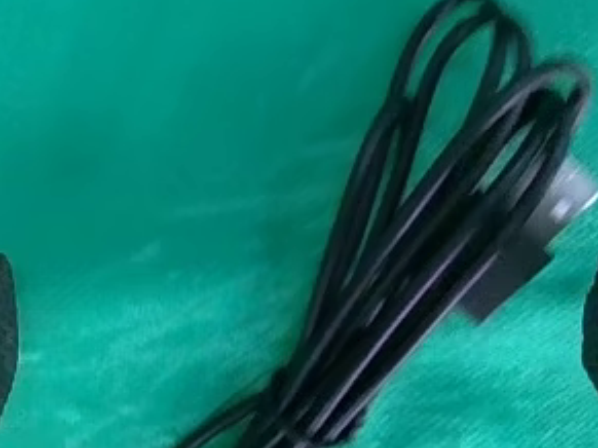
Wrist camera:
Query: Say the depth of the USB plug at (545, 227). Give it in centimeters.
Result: 16.2
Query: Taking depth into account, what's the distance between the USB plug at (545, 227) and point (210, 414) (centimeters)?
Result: 7.1
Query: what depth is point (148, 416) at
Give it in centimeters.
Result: 17.0
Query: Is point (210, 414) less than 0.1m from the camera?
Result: No.
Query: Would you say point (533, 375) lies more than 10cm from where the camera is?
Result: Yes.
